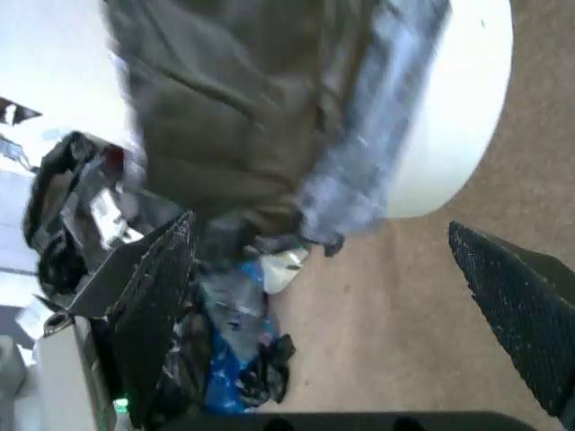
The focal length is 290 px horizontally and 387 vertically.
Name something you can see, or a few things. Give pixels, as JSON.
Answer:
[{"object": "trash bin", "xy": [448, 116]}, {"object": "garbage bag", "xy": [242, 116]}]

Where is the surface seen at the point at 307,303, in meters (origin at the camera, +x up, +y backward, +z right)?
(-0.158, -0.706, 0.059)

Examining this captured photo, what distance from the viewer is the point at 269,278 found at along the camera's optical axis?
2.418ft

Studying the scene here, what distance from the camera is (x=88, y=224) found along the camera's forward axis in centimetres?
69.8

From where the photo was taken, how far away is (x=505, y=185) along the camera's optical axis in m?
0.42

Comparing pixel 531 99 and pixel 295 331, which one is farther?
pixel 295 331

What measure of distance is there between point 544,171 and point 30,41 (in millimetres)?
856

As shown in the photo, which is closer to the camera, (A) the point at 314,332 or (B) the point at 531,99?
(B) the point at 531,99

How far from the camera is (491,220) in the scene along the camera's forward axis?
0.43 metres

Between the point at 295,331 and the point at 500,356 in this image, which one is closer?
the point at 500,356

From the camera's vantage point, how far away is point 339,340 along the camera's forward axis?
0.61 m

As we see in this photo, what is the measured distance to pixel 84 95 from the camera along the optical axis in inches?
24.93

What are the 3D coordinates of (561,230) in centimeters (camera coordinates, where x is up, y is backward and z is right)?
(-1.3, -36.4, 35.4)

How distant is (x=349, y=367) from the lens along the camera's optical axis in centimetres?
57.9

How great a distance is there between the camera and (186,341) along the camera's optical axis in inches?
26.76

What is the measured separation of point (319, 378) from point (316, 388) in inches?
0.72

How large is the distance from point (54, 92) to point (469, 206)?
0.83 m

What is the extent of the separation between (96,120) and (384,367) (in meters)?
0.75
